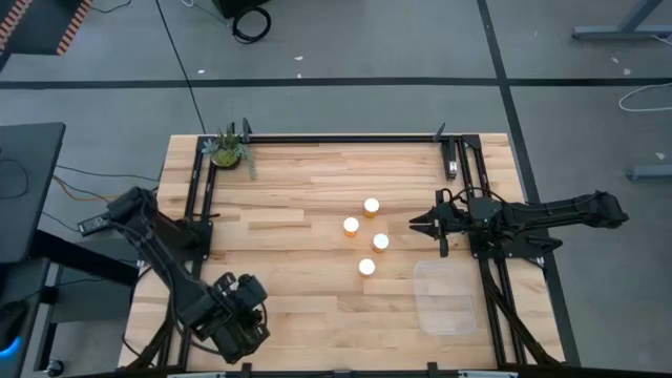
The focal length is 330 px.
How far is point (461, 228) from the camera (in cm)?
88.3
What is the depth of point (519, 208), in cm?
85.4
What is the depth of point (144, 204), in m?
0.642
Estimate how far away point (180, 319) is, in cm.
58.2
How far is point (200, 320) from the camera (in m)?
0.599
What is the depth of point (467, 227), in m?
0.878
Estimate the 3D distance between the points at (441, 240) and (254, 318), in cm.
49.3
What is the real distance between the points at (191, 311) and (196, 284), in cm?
4.7
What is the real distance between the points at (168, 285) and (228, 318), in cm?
12.6
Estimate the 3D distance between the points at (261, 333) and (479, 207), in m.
0.579
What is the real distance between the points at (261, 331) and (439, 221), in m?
0.534
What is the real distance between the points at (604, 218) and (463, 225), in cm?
32.7
